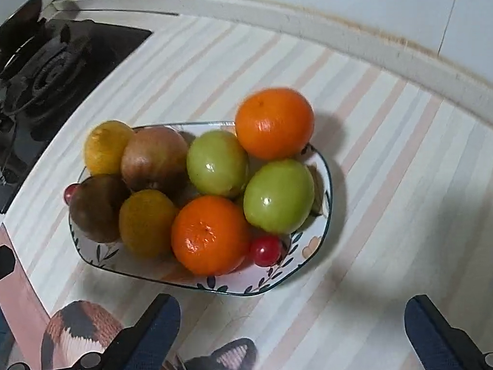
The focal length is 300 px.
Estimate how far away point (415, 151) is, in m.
0.279
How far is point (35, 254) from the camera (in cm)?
28.4
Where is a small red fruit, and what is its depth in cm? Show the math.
Location: (265, 249)
Endpoints: (249, 250), (282, 250)
Span in pixels = 282 - 249 = 33 px
True span ~ 2.5 cm
Distance from the camera = focal length * true span / span in pixels = 300 * 2.5 / 33 = 22.7 cm
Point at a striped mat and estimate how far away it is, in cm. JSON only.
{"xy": [390, 186], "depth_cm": 26.9}
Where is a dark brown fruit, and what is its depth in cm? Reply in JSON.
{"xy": [99, 206], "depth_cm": 22.2}
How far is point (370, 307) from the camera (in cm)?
23.3
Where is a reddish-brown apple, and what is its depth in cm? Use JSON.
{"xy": [154, 157], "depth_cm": 23.2}
